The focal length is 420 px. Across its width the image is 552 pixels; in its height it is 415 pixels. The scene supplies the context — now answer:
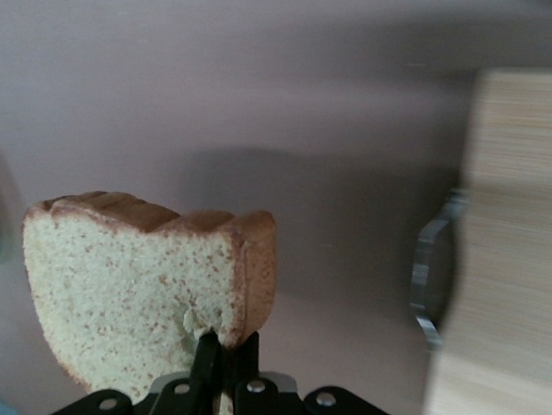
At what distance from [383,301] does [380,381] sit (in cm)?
7.2

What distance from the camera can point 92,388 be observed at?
196 millimetres

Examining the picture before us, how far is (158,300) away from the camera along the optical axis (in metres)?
0.15

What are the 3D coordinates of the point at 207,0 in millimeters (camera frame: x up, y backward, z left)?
(129, -255, 43)

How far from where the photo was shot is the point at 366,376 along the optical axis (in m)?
0.32

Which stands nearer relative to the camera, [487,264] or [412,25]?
[412,25]

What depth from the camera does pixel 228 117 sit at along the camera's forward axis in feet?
0.93

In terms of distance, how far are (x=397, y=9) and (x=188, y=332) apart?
7.08 inches

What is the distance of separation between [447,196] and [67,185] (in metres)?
0.35

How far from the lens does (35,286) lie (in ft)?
0.66

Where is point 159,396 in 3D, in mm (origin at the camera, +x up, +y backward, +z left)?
(-52, -114, 32)

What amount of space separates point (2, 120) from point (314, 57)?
362 mm

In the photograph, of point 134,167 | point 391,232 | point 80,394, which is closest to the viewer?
point 391,232

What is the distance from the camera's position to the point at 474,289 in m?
0.24

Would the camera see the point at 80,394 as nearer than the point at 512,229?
No

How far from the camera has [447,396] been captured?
0.27m

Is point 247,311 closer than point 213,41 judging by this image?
Yes

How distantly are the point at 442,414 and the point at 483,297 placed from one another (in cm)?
9.8

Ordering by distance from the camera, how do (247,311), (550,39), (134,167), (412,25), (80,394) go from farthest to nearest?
(80,394), (134,167), (412,25), (550,39), (247,311)

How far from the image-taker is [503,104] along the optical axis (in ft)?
0.64

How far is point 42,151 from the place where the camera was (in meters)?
0.41

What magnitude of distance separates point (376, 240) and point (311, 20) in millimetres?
136

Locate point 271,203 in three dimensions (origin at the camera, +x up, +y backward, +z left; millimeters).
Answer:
(3, -295, 4)
